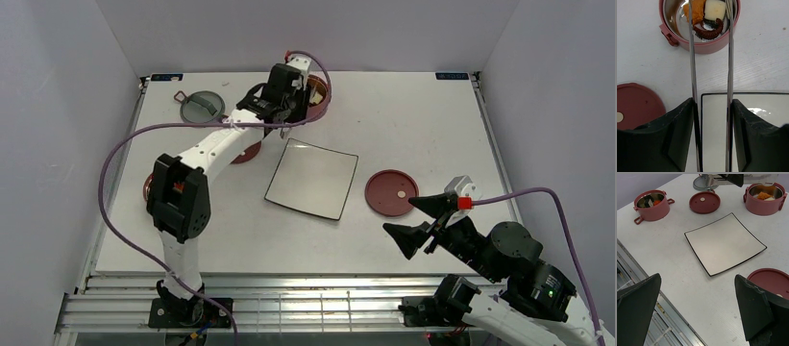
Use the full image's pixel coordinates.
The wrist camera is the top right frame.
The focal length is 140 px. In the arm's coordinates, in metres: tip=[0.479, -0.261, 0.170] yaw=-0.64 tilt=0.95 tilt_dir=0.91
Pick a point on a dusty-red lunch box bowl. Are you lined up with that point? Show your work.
Dusty-red lunch box bowl: at (700, 47)
Spot straight below the gripper: (714, 98)
Offset right in the image ~ -0.026 m
Offset up in the image ~ 0.093 m
Image right, in the arm's axes = (cos(yaw), sin(yaw)) = (cos(-0.64), sin(-0.64)) = (0.802, -0.597)
Image up, in the arm's axes = (-sin(yaw), cos(yaw)) = (0.597, 0.802)
Move = offset right * image right + offset up * image up = -0.026 * (0.802, -0.597) + 0.093 * (0.597, 0.802) = (0.035, 0.090) m
Target = tip + move = (0.479, -0.261) + (0.035, 0.090) = (0.514, -0.171) m
Length of the move = sqrt(0.035**2 + 0.090**2) = 0.097 m
Lined up (within 0.02 m)? 0.097 >= 0.02, so no
